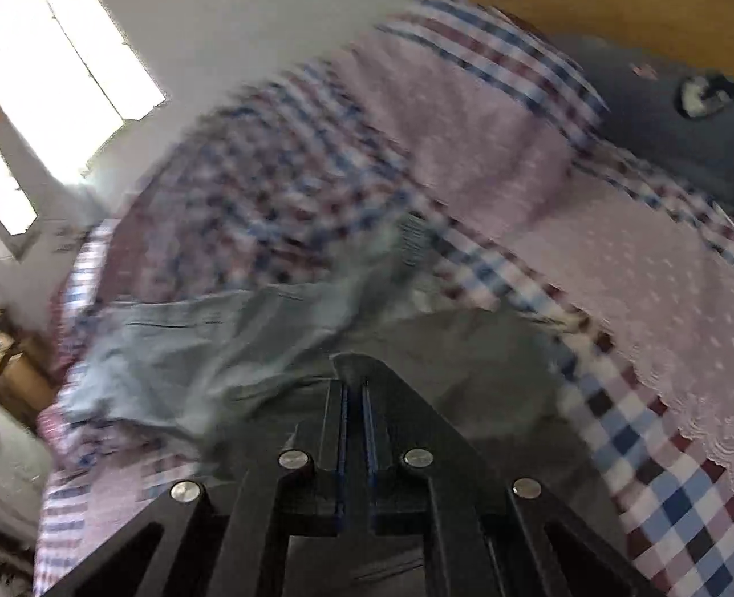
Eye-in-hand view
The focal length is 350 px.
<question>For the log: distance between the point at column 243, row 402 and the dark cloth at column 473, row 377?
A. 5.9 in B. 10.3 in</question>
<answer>B.</answer>
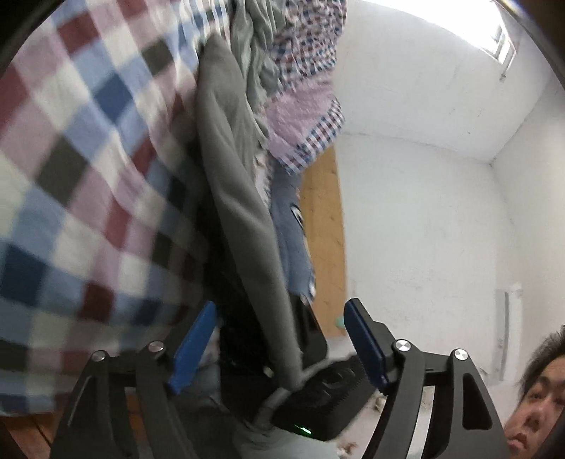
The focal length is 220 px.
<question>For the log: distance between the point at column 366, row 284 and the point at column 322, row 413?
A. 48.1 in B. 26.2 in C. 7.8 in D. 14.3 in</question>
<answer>A.</answer>
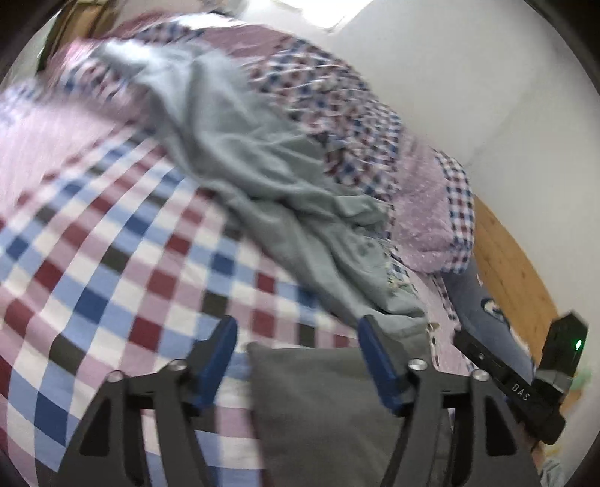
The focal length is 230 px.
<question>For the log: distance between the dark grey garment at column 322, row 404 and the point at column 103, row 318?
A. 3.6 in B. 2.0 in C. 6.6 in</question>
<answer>C.</answer>
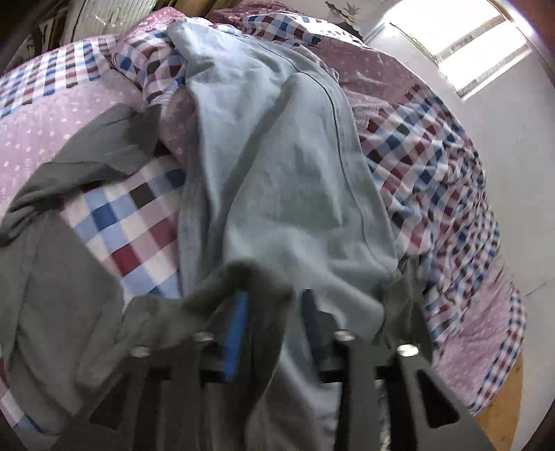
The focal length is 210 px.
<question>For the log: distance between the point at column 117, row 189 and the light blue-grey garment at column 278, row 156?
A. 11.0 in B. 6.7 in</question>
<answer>B.</answer>
